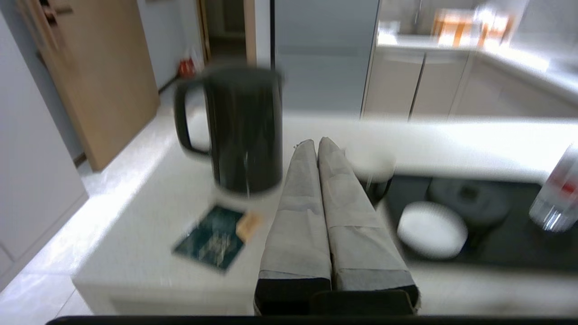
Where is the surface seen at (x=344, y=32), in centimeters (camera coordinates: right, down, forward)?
(34.9, -82.6, 179.4)

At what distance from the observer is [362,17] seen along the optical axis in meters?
1.75

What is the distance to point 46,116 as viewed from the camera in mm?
1454

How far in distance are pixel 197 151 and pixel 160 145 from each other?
1932 millimetres

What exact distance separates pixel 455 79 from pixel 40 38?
250.2 centimetres

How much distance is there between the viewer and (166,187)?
0.58m

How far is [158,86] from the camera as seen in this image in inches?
120.09

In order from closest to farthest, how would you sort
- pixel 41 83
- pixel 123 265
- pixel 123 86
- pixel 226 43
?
pixel 123 265
pixel 41 83
pixel 123 86
pixel 226 43

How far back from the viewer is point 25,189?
1352mm

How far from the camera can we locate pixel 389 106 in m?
2.11

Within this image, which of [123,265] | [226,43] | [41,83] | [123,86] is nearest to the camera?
[123,265]

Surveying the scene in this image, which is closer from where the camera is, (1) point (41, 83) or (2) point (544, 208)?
(2) point (544, 208)

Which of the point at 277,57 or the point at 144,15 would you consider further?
the point at 144,15

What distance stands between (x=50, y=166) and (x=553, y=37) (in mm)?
3095

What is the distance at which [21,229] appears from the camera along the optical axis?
4.392 ft

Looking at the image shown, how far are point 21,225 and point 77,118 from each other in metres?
0.73

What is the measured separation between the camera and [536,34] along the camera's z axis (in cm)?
186.5

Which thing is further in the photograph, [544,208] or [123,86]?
[123,86]

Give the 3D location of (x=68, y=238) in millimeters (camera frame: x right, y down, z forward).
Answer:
(-1136, 376, 1501)

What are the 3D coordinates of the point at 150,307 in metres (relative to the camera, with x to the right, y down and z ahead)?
(-0.205, 0.210, 0.431)

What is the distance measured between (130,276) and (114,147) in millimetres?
2070

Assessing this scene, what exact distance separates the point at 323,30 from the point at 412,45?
2.071 ft

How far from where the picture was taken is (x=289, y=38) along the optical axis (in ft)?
5.94
